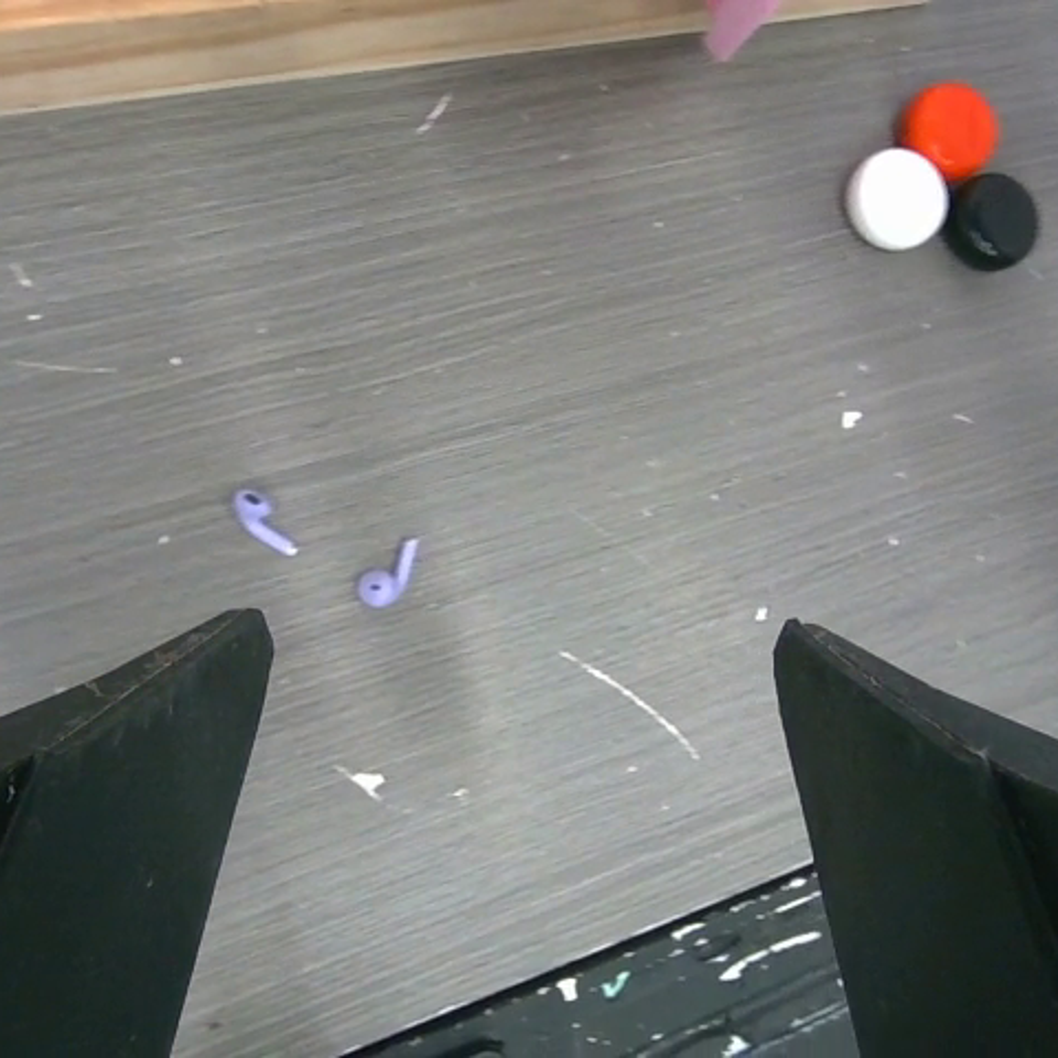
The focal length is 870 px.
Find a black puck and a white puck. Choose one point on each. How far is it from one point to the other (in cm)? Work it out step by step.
Black puck: pixel (995, 221), depth ≈ 42.7 cm
White puck: pixel (895, 197), depth ≈ 41.6 cm
Gap across the image ≈ 5.5 cm
Depth gap = 42.7 - 41.6 = 1.1 cm
Total distance = √(gap across the image² + depth gap²) = √(5.5² + 1.1²) = 5.6 cm
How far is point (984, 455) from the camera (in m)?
0.433
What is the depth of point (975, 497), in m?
0.430
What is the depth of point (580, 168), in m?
0.399
